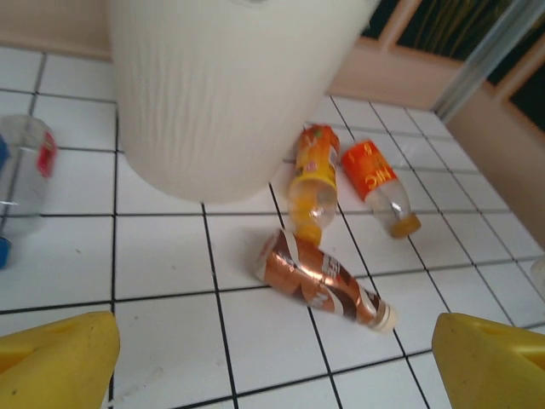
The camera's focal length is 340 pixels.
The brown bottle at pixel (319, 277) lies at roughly 0.339 m from the camera.
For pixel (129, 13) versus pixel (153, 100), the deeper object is pixel (153, 100).
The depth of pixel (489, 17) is 0.683 m.
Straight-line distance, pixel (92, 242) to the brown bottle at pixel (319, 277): 0.234 m.
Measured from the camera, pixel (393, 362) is 0.365 m away.
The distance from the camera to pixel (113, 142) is 0.432 m.
